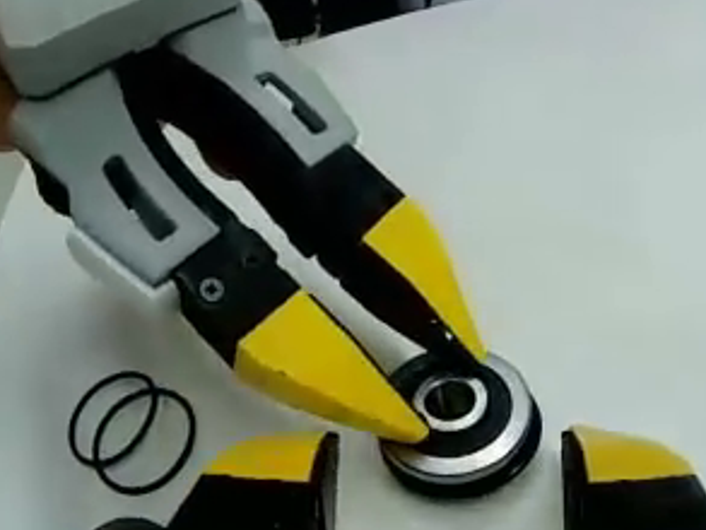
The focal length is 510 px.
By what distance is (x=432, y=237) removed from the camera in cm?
13.2

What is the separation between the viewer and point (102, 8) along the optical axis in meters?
0.096

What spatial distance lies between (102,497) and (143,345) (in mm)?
71

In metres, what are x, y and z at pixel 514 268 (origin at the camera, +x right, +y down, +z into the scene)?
(0.061, 0.002, 0.187)

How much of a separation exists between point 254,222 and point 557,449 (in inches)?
7.03

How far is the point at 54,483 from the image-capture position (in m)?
0.150

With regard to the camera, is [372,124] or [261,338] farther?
[372,124]

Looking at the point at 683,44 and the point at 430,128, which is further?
the point at 683,44

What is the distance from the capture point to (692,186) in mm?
196

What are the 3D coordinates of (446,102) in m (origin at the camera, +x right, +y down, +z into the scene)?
(0.060, -0.106, 0.318)

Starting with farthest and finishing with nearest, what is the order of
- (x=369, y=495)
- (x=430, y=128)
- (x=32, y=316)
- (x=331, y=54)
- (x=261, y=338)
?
(x=331, y=54)
(x=430, y=128)
(x=32, y=316)
(x=369, y=495)
(x=261, y=338)

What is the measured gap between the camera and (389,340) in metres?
0.175

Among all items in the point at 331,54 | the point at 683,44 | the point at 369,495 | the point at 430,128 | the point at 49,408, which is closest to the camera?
the point at 369,495

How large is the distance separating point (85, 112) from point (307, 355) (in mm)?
81

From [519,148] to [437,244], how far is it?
150 mm

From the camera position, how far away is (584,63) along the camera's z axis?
0.333 meters

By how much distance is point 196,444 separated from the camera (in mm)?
157

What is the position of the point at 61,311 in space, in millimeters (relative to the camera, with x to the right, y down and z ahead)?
(-148, 28, 228)

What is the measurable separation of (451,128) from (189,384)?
7.99 inches

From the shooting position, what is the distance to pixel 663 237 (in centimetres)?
17.8

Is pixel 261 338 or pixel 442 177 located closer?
pixel 261 338

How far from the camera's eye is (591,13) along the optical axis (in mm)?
444

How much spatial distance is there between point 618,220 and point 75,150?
19.8 cm
